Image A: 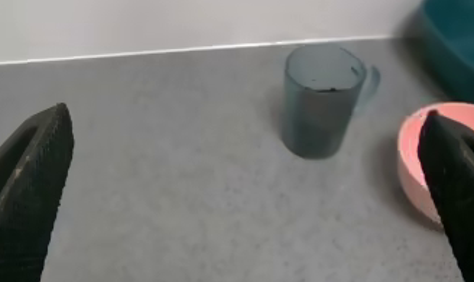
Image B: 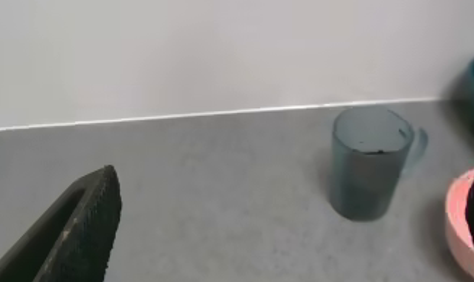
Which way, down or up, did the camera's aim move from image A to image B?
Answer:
up
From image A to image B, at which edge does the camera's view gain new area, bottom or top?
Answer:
top
